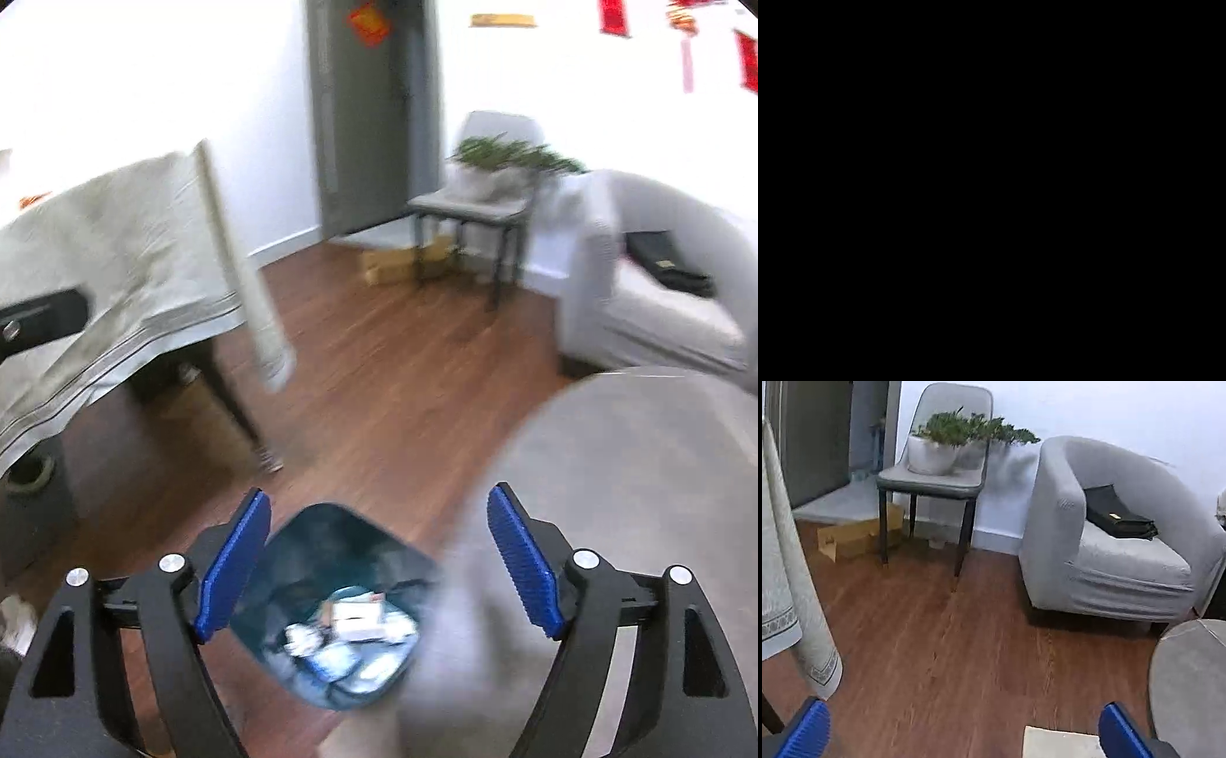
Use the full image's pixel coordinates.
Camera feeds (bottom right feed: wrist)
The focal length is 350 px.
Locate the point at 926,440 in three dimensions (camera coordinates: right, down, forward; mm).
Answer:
(-248, -499, 1258)

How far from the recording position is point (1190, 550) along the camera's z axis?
3.842 feet

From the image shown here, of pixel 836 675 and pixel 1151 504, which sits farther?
pixel 1151 504

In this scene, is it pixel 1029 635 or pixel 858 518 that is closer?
pixel 1029 635

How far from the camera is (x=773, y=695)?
76.9cm

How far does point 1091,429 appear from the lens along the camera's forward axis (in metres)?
1.52

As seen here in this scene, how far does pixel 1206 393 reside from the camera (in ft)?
4.41

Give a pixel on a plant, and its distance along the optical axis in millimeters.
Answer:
(933, 454), 1292 millimeters

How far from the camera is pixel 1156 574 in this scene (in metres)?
1.14

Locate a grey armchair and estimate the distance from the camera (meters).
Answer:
[1112, 547], 1.141 meters

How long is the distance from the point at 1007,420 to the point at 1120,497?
0.62 m

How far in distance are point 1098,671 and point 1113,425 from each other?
3.671ft

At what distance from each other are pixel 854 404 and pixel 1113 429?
80.39 inches

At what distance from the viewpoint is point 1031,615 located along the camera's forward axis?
134.7 centimetres

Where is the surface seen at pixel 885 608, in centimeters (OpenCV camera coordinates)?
(-39.8, 14.1, 123.0)

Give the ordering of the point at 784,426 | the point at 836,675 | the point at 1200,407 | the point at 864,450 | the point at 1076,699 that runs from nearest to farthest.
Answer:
the point at 836,675
the point at 1076,699
the point at 1200,407
the point at 784,426
the point at 864,450

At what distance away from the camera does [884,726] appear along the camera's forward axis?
77.5cm

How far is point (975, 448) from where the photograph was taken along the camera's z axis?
4.888ft

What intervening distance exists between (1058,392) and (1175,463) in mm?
671
